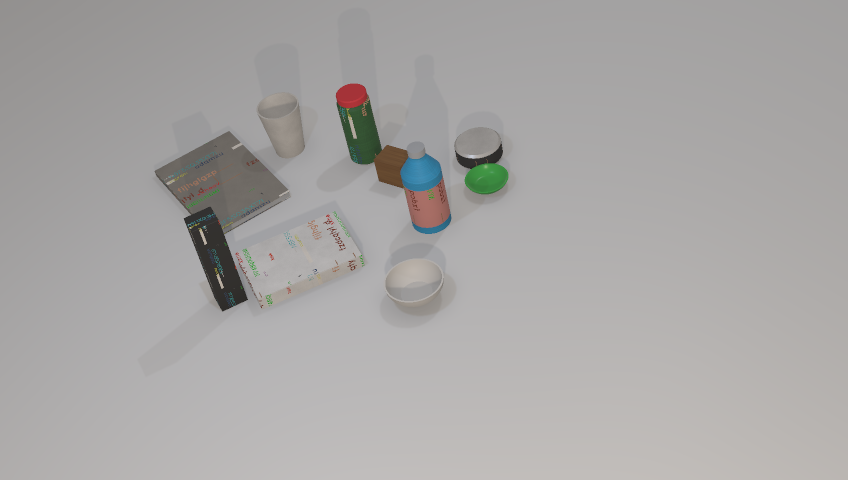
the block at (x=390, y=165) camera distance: 2.50 m
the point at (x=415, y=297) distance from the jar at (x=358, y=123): 0.38 m
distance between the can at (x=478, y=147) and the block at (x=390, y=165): 0.16 m
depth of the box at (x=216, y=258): 2.31 m
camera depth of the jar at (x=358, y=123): 2.52 m
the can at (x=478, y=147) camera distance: 2.52 m
